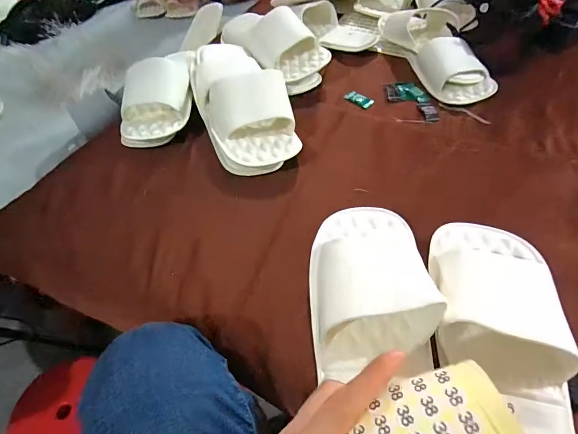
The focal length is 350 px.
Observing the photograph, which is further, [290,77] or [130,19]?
[130,19]

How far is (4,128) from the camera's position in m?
0.73

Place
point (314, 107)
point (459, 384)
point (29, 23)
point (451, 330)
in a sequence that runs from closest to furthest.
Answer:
point (459, 384) → point (451, 330) → point (314, 107) → point (29, 23)

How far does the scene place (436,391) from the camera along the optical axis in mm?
194

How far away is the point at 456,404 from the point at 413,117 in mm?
420

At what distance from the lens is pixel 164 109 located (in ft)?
1.68

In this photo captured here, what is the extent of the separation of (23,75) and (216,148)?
0.69m

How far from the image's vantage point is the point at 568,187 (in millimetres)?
425

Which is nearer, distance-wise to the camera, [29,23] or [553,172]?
[553,172]

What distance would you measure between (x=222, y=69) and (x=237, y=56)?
4.8 centimetres

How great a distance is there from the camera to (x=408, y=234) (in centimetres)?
37.7

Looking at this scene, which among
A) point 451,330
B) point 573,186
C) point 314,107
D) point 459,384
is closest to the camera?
point 459,384

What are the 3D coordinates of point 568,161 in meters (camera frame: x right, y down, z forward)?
(0.362, -0.071, 0.449)

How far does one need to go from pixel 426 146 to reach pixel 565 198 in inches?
6.79

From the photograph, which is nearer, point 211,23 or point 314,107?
point 314,107

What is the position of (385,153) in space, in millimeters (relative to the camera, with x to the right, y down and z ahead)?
(132, -86, 475)

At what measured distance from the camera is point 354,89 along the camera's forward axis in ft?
1.86

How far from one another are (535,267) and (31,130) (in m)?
0.93

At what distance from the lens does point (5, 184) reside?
68.5 centimetres

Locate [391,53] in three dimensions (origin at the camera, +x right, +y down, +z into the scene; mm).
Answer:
(184, -295, 625)

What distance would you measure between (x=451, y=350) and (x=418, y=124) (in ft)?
1.06

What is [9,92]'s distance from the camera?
79.6 cm

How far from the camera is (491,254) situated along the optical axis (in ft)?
1.18
